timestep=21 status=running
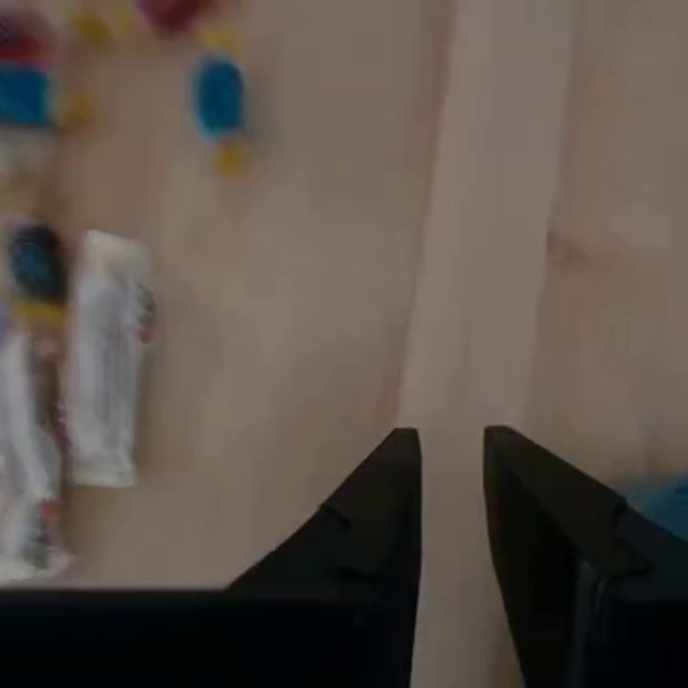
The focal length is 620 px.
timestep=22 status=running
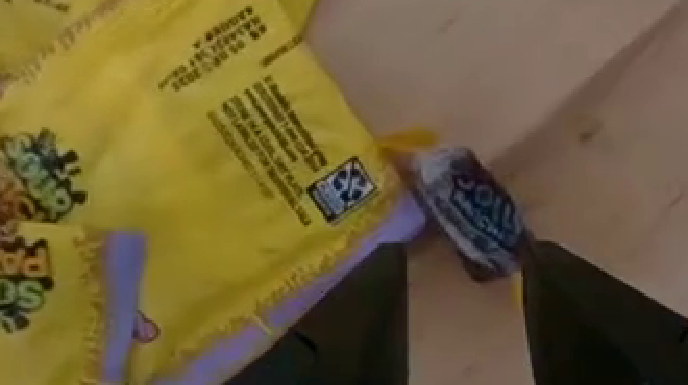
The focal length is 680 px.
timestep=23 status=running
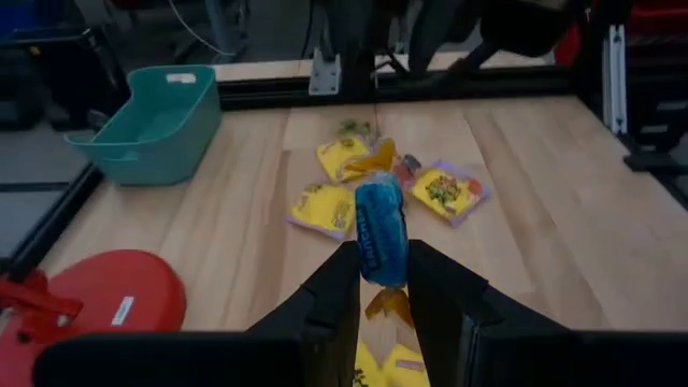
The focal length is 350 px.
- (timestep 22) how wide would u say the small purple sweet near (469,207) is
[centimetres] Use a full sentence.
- The small purple sweet near (469,207) is approximately 1.5 cm in width.
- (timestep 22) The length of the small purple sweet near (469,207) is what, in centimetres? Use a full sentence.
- End to end, the small purple sweet near (469,207) spans about 3.0 cm.
